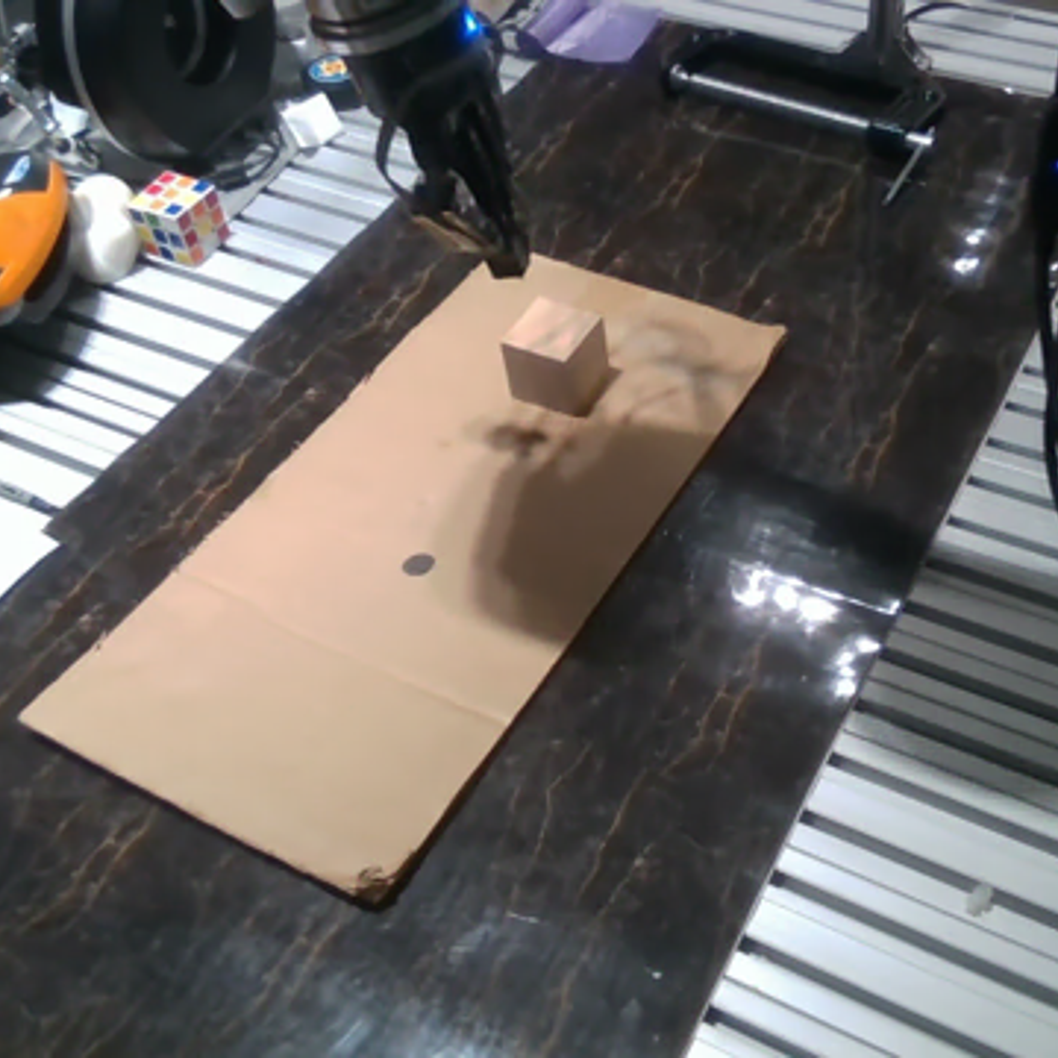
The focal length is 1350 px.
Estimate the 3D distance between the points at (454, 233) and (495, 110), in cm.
8.6
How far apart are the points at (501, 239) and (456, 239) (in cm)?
3.5
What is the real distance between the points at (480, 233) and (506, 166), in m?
0.07
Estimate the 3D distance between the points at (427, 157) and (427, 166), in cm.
0.5
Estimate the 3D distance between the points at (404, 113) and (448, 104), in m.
0.02
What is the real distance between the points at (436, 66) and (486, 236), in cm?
10.5
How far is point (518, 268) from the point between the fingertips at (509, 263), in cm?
1.6
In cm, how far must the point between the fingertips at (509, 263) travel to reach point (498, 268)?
2.1
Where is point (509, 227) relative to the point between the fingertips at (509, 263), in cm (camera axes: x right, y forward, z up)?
0.2, -1.4, 1.9
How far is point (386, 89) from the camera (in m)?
0.71
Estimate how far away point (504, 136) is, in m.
0.81
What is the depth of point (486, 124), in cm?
77.4
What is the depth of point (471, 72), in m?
0.72
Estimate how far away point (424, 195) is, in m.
0.74
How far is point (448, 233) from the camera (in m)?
0.78
